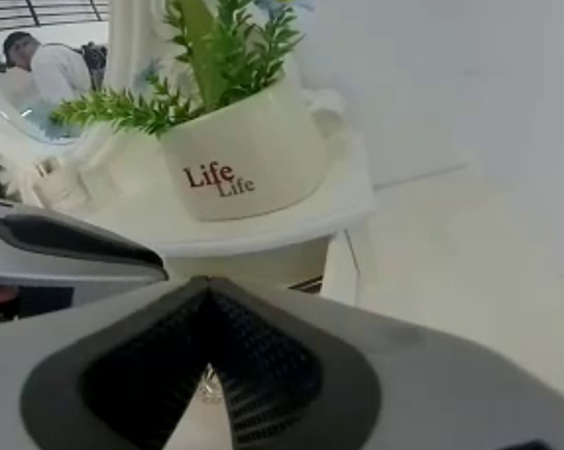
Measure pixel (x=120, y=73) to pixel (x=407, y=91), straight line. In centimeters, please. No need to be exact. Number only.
31

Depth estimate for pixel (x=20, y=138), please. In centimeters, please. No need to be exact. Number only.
37

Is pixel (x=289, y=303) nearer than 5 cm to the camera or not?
no

